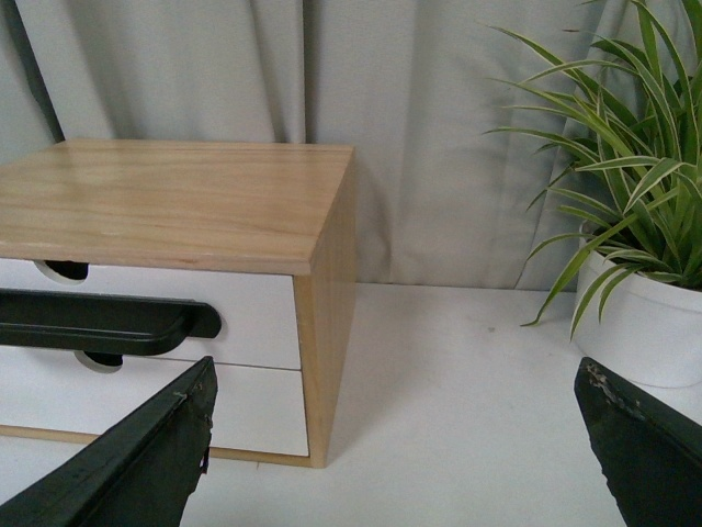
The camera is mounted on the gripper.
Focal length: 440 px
(1) Give the along-axis distance from the fingertip plane to the drawer near (247, 318). No need to be exact.
Solution: 16 cm.
(2) How much do the fingers need to go left or right to get in line with the drawer near (247, 318)? No need to be exact.
Solution: Probably 8 cm to the left.
